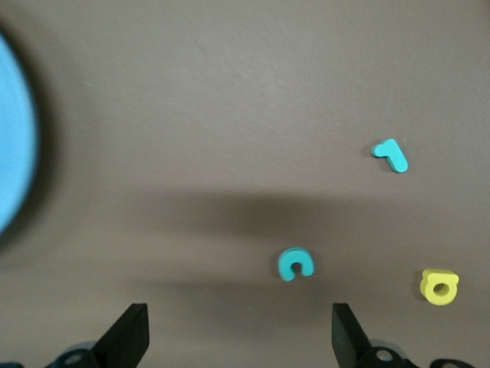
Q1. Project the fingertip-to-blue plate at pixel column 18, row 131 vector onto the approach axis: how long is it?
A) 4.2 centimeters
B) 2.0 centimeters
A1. A

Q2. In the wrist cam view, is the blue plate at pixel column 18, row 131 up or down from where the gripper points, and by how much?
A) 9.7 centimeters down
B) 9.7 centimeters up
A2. B

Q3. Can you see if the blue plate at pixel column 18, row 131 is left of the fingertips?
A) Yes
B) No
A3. A

